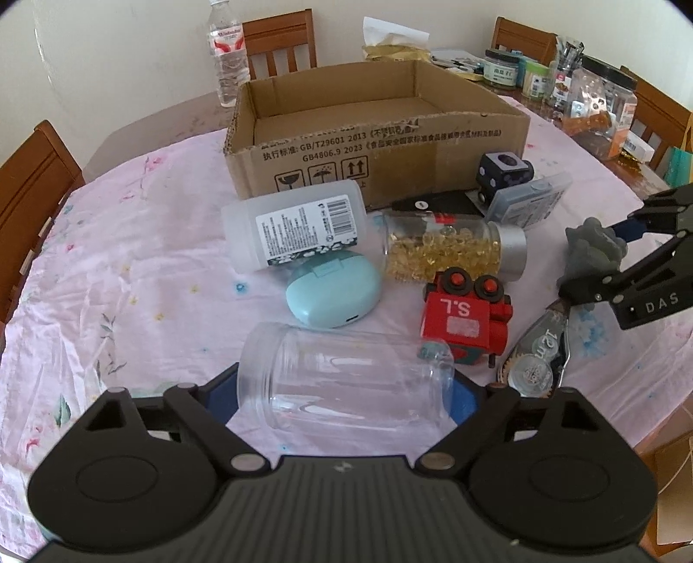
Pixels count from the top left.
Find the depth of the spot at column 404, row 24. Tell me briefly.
Close to 1032 mm.
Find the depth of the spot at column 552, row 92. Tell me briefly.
Close to 429 mm.
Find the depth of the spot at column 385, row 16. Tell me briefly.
Close to 988 mm.
